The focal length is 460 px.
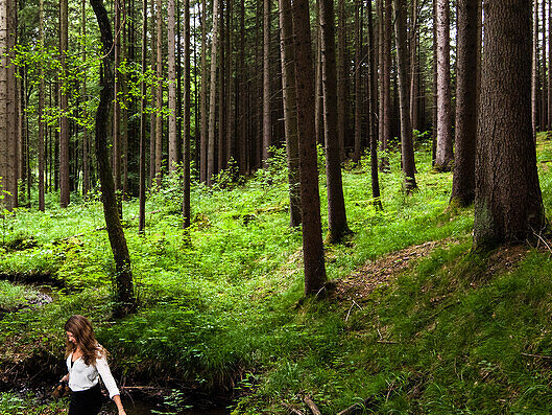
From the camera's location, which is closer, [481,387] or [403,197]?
[481,387]

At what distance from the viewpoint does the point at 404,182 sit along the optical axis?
53.2 feet

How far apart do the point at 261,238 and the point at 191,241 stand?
2.36m

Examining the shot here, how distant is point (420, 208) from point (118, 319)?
8249 millimetres

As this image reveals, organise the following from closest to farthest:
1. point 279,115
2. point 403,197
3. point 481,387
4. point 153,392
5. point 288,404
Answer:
point 481,387 → point 288,404 → point 153,392 → point 403,197 → point 279,115

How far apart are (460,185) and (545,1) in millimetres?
26890

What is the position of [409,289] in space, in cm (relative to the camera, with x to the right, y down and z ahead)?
(201, 134, 781)

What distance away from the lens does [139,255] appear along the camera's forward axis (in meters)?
13.5

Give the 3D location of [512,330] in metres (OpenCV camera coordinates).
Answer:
(2.51, 1.40, 5.61)

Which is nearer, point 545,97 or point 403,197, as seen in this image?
point 403,197

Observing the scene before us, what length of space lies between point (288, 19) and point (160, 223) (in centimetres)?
967

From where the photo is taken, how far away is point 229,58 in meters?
29.7

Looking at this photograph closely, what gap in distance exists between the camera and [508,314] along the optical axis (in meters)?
5.88

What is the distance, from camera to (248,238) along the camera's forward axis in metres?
14.8

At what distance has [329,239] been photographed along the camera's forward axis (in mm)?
11932

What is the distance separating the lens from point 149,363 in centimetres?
780

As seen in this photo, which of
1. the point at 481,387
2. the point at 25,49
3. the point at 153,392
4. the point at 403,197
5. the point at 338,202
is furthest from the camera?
the point at 403,197

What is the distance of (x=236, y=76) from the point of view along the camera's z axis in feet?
111

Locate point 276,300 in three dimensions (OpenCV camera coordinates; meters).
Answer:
(-0.07, 1.98, 9.75)

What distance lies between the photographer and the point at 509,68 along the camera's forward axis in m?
7.30

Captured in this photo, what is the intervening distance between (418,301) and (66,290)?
9123mm

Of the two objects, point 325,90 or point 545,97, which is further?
point 545,97

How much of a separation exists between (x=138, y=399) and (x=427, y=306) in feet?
15.5
